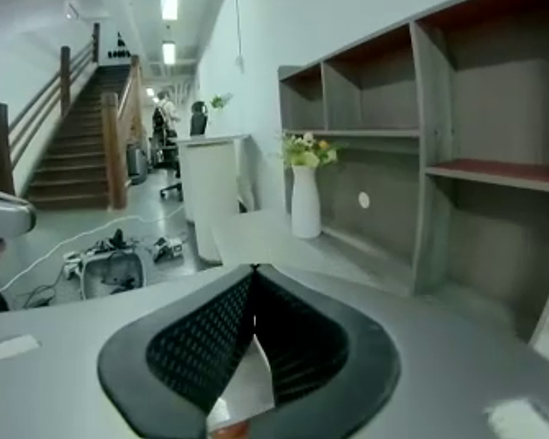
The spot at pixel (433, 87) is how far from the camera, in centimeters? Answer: 36.8 cm
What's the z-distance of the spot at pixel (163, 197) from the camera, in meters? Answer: 2.847 m
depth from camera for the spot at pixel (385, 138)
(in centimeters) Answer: 59.0 cm
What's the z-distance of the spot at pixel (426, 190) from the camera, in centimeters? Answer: 42.4 cm
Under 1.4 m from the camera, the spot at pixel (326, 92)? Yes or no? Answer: Yes
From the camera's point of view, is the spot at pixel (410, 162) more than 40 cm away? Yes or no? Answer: Yes
